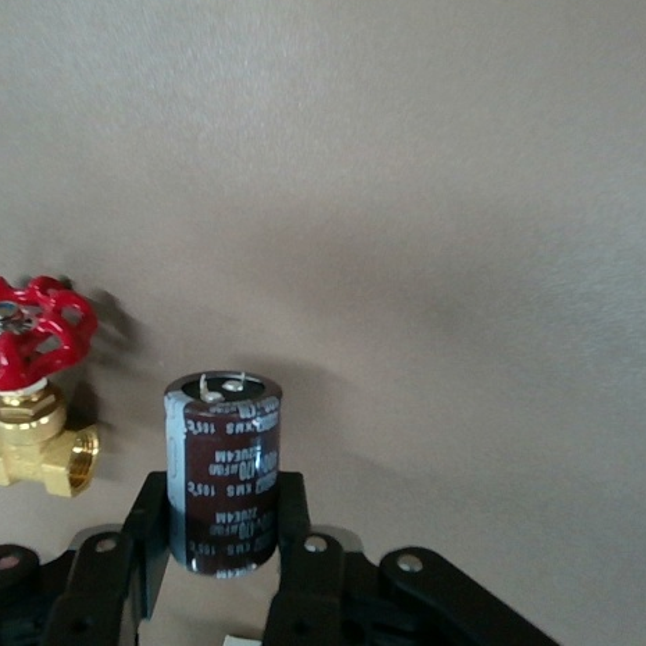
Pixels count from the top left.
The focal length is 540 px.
**Question:** Which way does the red handwheel have to go in the picture to reach the dark brown cylindrical capacitor? Up or down?
**Answer:** Down.

**Question:** Looking at this image, is the red handwheel placed to the right or the left of the dark brown cylindrical capacitor?
**Answer:** Left.

**Question:** is the dark brown cylindrical capacitor too wide for a gripper opening of 1.2 centimetres? Yes or no?
**Answer:** Yes.

